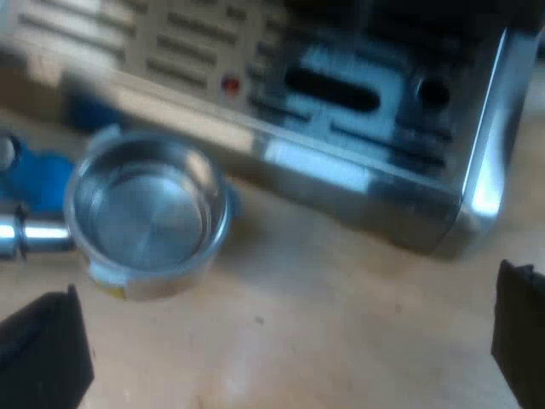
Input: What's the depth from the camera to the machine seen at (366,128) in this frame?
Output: about 29.0 cm
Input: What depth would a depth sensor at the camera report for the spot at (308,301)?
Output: about 32.0 cm
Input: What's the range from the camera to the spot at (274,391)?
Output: about 30.4 cm
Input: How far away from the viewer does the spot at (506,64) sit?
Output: about 30.4 cm
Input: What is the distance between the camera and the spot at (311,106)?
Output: about 29.2 cm
